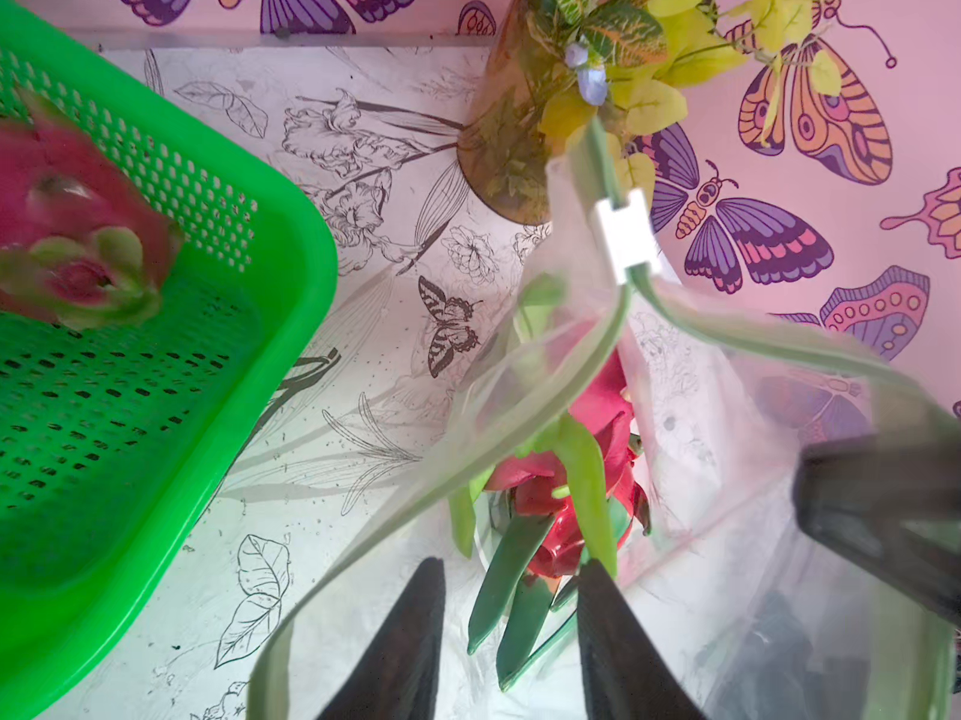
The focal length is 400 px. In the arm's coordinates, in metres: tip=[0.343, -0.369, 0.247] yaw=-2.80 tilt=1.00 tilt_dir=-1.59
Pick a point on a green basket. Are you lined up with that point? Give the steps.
Green basket: at (107, 421)
Where the gripper would land, going straight down: (354, 563)
Gap right in the image ≈ -0.153 m
Gap up in the image ≈ 0.074 m
Image right, in the arm's axes = (cos(yaw), sin(yaw)) = (cos(-2.80), sin(-2.80)) = (-0.942, -0.335)
Image up, in the arm's axes = (-sin(yaw), cos(yaw)) = (0.335, -0.942)
Move = gap right × image right + gap up × image up = -0.153 × (-0.942, -0.335) + 0.074 × (0.335, -0.942) = (0.169, -0.018) m
New position = tip + move = (0.343, -0.369) + (0.169, -0.018) = (0.512, -0.387) m
Distance to move = √(0.169² + (-0.018)²) = 0.170 m
Lined up (within 0.02 m)? 0.170 ≥ 0.02, so no
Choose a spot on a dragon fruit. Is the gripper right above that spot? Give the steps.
Dragon fruit: at (67, 251)
Where the gripper would land, going straight down: (354, 563)
Gap right in the image ≈ -0.163 m
Gap up in the image ≈ 0.127 m
Image right, in the arm's axes = (cos(yaw), sin(yaw)) = (cos(-2.80), sin(-2.80)) = (-0.942, -0.335)
Image up, in the arm's axes = (-sin(yaw), cos(yaw)) = (0.335, -0.942)
Move = gap right × image right + gap up × image up = -0.163 × (-0.942, -0.335) + 0.127 × (0.335, -0.942) = (0.196, -0.065) m
New position = tip + move = (0.343, -0.369) + (0.196, -0.065) = (0.539, -0.434) m
Distance to move = √(0.196² + (-0.065)²) = 0.206 m
Lined up (within 0.02 m)? 0.206 ≥ 0.02, so no
